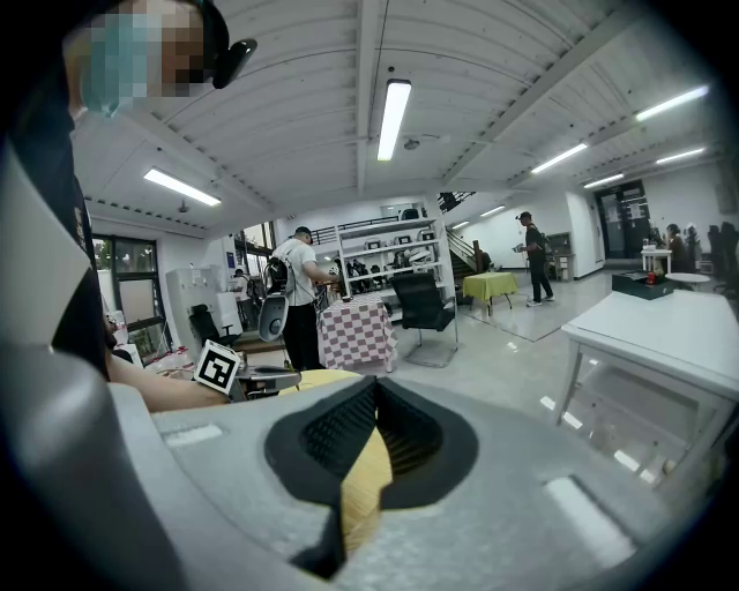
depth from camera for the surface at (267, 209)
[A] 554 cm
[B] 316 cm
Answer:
B
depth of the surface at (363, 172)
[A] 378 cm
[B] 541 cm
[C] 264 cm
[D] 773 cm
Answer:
C
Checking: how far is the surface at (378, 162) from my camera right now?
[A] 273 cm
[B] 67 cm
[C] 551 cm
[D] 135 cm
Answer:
A
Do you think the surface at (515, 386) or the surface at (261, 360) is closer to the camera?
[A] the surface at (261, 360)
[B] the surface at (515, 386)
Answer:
B
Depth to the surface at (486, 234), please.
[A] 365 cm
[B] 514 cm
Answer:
B
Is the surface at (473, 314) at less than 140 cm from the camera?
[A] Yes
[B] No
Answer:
B
